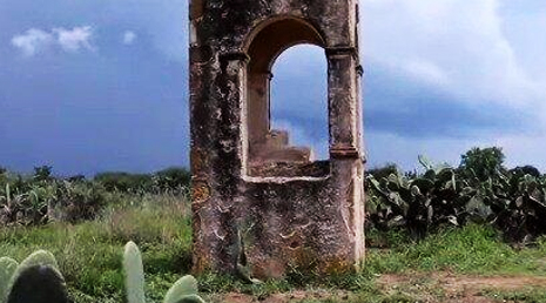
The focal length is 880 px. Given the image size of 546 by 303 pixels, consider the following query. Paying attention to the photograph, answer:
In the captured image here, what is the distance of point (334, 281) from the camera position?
28.7 ft

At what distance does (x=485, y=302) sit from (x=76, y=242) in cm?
503

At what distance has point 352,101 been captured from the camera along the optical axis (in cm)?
925

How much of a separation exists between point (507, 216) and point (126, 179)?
17.7 metres

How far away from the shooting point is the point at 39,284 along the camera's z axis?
2.11 meters

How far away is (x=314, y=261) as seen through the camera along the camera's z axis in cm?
899

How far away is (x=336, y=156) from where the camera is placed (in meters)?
9.09

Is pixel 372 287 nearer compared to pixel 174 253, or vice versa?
pixel 372 287

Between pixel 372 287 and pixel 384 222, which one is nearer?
pixel 372 287

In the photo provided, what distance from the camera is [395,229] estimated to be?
13.1 m

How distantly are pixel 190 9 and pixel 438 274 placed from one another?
3.91 metres

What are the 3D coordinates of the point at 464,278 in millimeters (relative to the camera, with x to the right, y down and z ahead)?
(1995, 1328, 9133)

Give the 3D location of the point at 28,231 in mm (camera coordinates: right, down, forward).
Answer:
(-3497, 1151, 12545)

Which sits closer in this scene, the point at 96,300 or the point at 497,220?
the point at 96,300

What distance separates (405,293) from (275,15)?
3197 mm

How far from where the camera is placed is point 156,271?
9374 millimetres

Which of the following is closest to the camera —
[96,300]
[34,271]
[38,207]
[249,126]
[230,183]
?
[34,271]

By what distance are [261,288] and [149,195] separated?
32.1ft

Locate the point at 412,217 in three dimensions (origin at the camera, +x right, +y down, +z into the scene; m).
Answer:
(2.07, 0.98, 13.01)

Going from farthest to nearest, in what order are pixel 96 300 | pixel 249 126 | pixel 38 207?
pixel 38 207, pixel 249 126, pixel 96 300

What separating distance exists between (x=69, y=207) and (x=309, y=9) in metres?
9.14

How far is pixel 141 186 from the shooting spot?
23914mm

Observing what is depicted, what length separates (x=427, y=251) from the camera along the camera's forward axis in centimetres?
1095
